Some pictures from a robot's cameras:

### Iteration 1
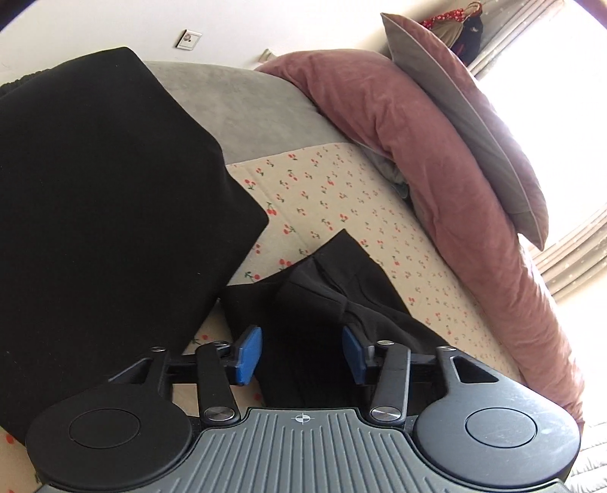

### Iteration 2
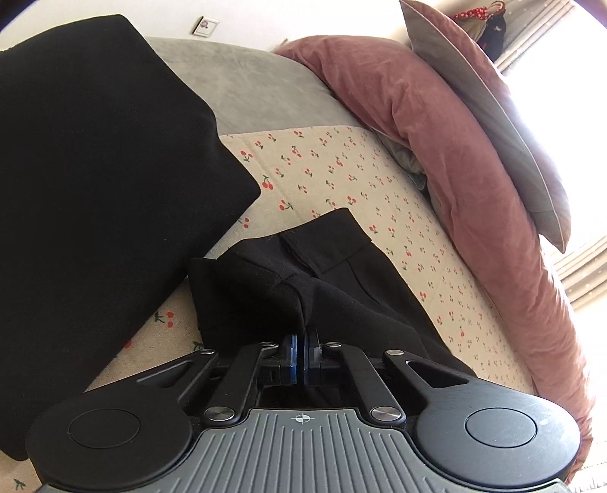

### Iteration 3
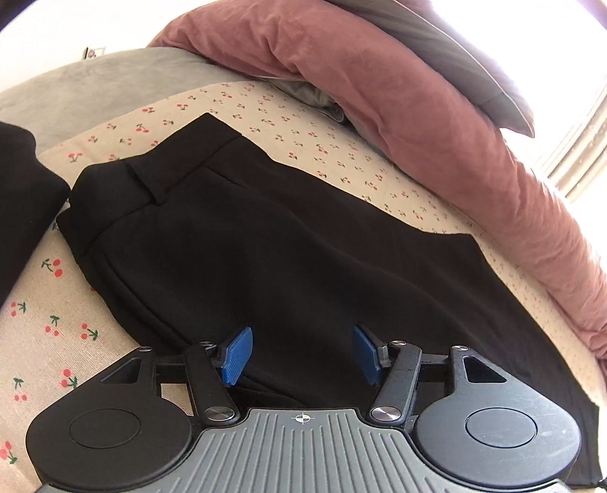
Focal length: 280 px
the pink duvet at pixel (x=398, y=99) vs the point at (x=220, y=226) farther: The pink duvet at pixel (x=398, y=99)
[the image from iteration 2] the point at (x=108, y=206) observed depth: 13.6 cm
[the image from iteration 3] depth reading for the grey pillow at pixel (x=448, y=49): 36.4 cm
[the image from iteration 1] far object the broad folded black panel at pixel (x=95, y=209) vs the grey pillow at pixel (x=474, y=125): The grey pillow
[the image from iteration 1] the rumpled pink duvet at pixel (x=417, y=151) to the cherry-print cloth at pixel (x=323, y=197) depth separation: 11.8 cm
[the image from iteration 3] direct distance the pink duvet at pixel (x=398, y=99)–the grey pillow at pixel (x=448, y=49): 18.5 cm
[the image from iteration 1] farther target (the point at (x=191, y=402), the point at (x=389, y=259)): The point at (x=389, y=259)
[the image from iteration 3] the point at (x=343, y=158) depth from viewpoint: 37.6 cm
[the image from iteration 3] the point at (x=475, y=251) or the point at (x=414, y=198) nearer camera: The point at (x=475, y=251)
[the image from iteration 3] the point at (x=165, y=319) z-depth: 14.1 cm
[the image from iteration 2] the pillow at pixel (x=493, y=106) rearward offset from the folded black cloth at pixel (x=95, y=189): 32.2 cm
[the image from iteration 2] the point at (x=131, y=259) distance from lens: 14.3 cm
